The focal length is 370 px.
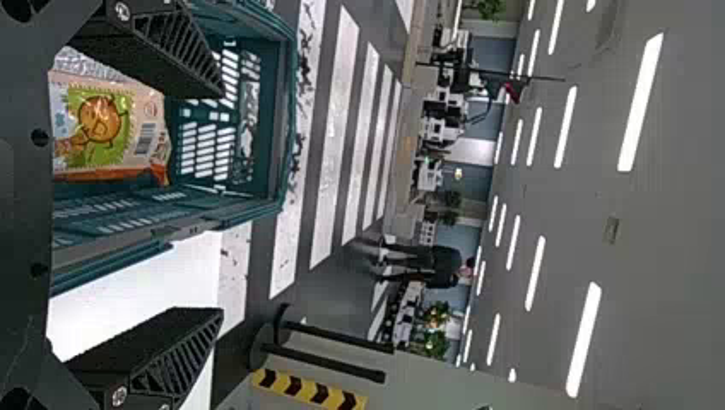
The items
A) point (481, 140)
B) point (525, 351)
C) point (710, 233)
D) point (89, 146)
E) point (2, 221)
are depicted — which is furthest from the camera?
point (481, 140)

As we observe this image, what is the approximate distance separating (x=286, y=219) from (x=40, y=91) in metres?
2.57

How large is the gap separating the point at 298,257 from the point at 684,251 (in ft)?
9.09

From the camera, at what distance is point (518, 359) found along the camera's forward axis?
6198 mm

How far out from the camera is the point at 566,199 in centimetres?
524.5

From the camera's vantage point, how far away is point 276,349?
8.137 ft

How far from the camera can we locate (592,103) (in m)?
4.88

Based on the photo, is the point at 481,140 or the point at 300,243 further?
the point at 481,140

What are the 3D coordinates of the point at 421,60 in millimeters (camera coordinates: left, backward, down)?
(-1025, -6449, -2492)

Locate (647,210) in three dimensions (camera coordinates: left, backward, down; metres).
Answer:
(-2.382, -3.076, 0.065)

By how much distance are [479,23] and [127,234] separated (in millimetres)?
15313

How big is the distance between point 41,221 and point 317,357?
2.51 meters

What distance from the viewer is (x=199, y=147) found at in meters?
0.45

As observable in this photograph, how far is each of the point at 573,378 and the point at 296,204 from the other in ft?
11.35

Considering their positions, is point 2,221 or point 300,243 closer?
point 2,221

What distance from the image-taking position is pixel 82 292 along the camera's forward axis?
0.39 metres

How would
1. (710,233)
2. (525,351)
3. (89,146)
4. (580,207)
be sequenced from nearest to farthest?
(89,146)
(710,233)
(580,207)
(525,351)

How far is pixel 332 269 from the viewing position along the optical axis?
4.00 meters

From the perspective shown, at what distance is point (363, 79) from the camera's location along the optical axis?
151.89 inches

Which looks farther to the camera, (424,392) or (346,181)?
(346,181)

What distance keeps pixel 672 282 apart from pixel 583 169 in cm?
244.9

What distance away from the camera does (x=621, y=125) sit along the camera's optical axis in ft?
12.70

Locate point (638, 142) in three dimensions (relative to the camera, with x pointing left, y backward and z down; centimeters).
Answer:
(-258.2, -343.7, -56.9)
